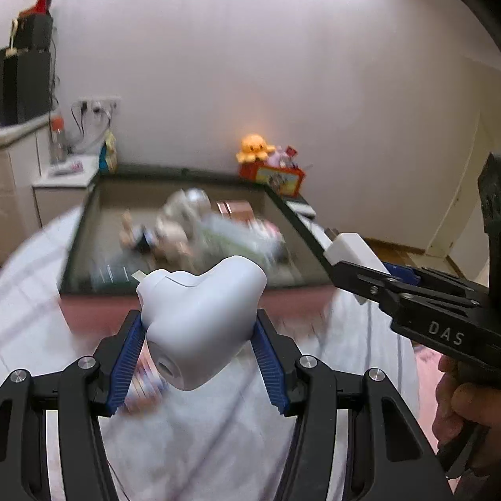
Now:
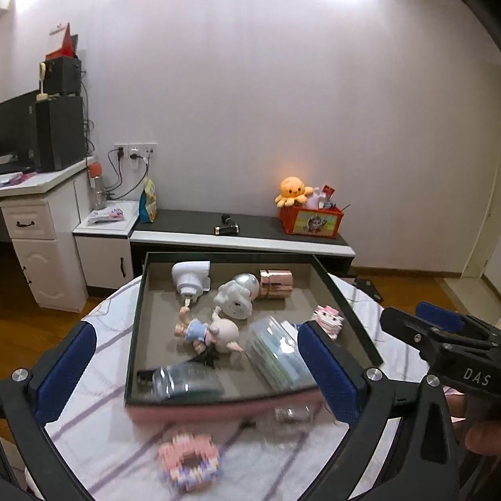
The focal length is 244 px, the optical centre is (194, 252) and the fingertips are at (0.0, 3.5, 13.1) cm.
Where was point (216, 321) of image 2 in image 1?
[162, 225]
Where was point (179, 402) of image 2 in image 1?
[118, 291]
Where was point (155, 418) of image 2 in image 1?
[92, 318]
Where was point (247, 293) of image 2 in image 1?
[195, 204]
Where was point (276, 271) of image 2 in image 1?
[232, 203]
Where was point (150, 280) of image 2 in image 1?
[100, 199]
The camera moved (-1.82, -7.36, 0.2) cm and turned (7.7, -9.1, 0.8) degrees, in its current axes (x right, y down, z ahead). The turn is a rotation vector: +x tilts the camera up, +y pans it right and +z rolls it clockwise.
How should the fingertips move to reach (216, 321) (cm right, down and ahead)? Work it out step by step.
Same point in image 1: (162, 225)
Lens distortion: small
Corrected for the turn = (162, 225) rotated by (-7.7, 9.1, -0.8) degrees = (201, 258)
Disparity in y = 258 - 321 = -63 px
Pixels from centre = 258 - 252 = 6 px
Depth = (focal length · move down - pixels from centre · move ahead) / disparity = (244 · (-7.36) - 6 · 0.2) / (-63) = (-1795.84 - 1.2) / (-63) = -1797.04 / (-63) = 28.5 cm
Right of the camera ≈ 2.6 cm
Down from the camera ≈ 8.3 cm
Offset = (right, down, depth) - fingertips = (2.6, 8.3, 28.5) - (0.0, 3.5, 13.1) = (2.6, 4.8, 15.4) cm
Between the fingers? no
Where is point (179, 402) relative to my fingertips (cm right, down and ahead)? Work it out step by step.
Same point in image 1: (118, 291)
Lens distortion: too large to triangulate
Estimated depth ≈ 17.9 cm
Right of the camera ≈ -1.3 cm
Down from the camera ≈ 12.8 cm
Offset = (right, down, depth) - fingertips = (-1.3, 12.8, 17.9) - (0.0, 3.5, 13.1) = (-1.3, 9.3, 4.8) cm
Between the fingers? no
